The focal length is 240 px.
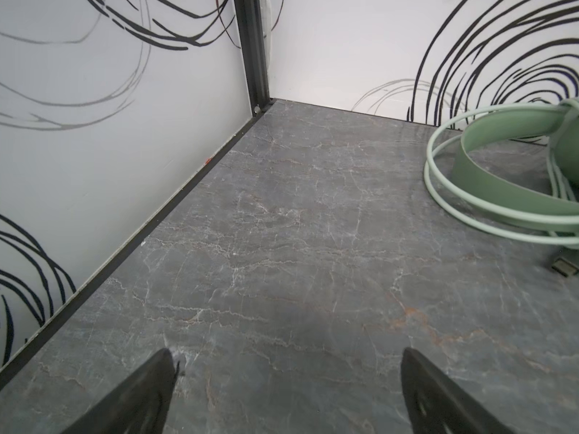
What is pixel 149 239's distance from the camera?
25.4 centimetres

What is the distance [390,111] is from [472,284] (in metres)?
0.308

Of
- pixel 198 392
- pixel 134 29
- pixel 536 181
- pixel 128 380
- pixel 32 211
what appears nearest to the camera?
pixel 128 380

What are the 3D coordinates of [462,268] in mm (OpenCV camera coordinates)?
(155, 43, 218)

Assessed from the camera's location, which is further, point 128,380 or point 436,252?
point 436,252

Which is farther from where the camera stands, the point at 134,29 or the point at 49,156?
the point at 134,29

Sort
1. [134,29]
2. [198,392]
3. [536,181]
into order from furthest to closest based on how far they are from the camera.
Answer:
[536,181]
[134,29]
[198,392]

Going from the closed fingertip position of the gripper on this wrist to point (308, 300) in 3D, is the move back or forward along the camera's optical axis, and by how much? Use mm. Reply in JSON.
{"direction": "forward", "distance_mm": 111}

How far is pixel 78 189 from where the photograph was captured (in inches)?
9.83

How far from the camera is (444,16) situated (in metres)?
0.326

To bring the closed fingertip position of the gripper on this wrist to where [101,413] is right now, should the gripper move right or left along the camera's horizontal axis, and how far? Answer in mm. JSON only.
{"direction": "left", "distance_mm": 54}

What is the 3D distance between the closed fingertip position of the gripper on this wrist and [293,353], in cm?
9.6

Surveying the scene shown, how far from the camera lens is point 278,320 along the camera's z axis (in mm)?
195

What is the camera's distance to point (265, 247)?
9.50 inches

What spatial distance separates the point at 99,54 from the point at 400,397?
0.378m

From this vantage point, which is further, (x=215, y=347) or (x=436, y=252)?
(x=436, y=252)

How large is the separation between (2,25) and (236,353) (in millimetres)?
288

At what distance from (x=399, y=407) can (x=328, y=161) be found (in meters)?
0.251

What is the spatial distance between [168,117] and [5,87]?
15.0 centimetres

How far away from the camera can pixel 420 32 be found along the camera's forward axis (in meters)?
0.345

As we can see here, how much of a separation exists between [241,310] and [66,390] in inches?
5.15

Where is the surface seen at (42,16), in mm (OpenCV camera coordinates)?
(-201, -153, 199)

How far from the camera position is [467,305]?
19.6 cm

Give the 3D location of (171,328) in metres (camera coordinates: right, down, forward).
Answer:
(-0.096, 0.085, 0.195)

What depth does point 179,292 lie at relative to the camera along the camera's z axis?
0.215 m

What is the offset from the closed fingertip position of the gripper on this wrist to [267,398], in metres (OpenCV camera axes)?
(-0.013, 0.063, 0.070)

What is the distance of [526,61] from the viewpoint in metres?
0.319
